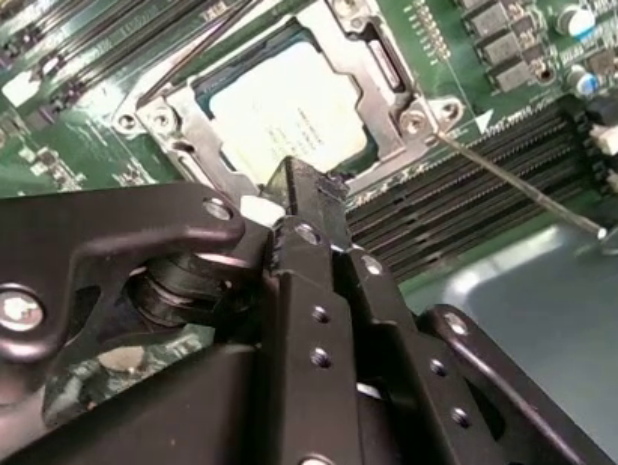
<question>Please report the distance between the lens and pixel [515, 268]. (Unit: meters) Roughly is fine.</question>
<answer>About 0.23 meters.</answer>
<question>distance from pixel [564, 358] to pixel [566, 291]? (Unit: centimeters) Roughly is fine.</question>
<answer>About 3 centimeters.</answer>
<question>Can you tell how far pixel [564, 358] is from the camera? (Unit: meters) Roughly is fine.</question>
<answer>About 0.19 meters.</answer>
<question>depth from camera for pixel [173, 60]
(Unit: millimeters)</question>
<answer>About 186 millimeters.</answer>
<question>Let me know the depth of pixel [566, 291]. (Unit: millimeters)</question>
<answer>About 214 millimeters.</answer>
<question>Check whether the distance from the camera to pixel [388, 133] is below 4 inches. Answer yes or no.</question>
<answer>No.</answer>
